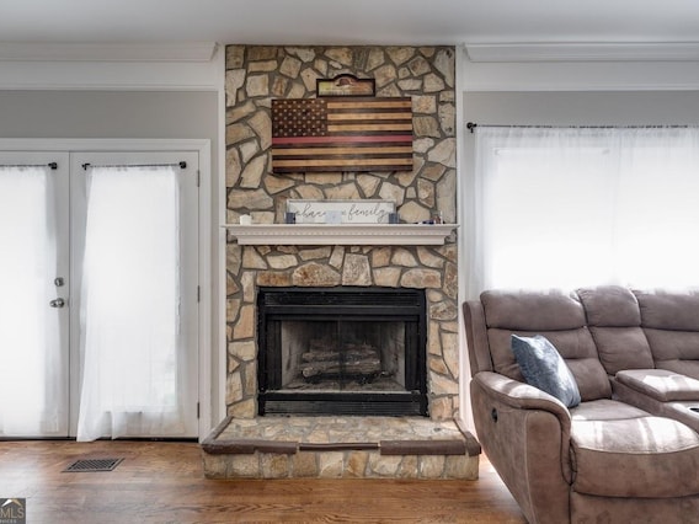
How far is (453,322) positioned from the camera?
9.87 ft

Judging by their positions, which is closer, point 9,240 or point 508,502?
point 508,502

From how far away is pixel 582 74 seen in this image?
10.0 feet

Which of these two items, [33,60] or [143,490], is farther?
[33,60]

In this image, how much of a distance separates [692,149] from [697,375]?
1539 millimetres

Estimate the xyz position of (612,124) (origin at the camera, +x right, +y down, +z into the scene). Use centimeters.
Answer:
(181, -95, 306)

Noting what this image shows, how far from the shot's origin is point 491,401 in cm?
224

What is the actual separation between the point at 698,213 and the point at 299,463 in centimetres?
308

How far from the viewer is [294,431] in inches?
106

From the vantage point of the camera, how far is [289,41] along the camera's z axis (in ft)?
9.70

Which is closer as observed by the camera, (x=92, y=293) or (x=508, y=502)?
(x=508, y=502)

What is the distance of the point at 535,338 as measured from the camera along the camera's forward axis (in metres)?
2.50

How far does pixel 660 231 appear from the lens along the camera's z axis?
119 inches

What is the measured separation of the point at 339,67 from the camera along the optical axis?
3.03 metres

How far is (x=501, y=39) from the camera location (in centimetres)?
296

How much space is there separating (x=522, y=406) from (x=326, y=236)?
1.55 m

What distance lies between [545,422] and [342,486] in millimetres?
1147

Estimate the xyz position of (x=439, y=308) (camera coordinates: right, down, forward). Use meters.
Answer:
(0.62, 0.31, 3.01)

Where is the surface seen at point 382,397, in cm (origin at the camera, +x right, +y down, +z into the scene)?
(22, 92, 299)

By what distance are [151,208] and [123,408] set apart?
1.36m

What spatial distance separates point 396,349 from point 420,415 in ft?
1.50
